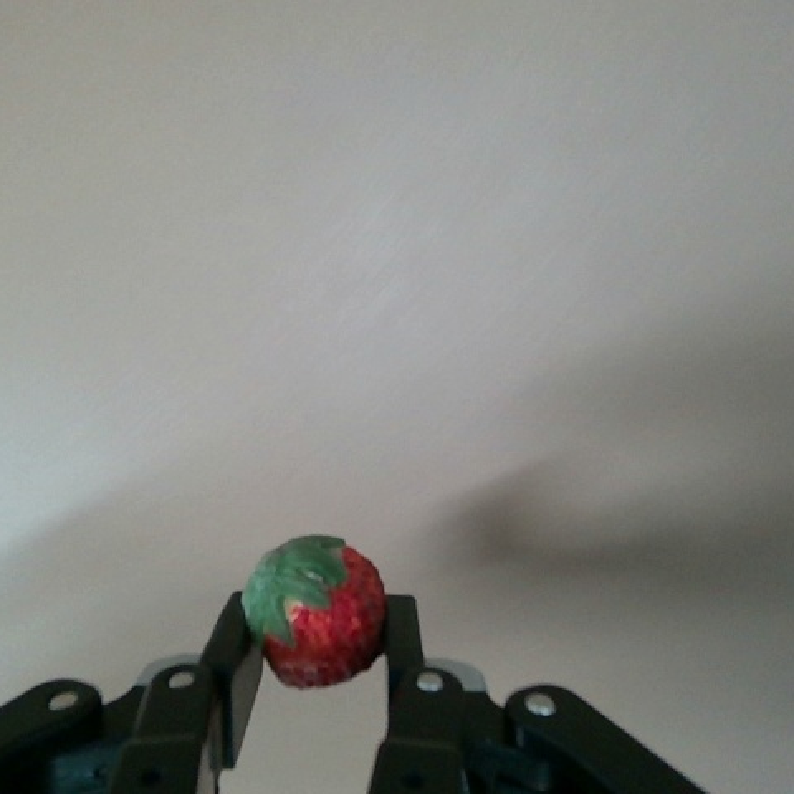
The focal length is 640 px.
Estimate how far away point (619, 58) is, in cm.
19.4
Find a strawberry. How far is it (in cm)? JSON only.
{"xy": [315, 596], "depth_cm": 13.8}
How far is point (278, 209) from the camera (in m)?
0.244
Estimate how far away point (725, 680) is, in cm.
20.7
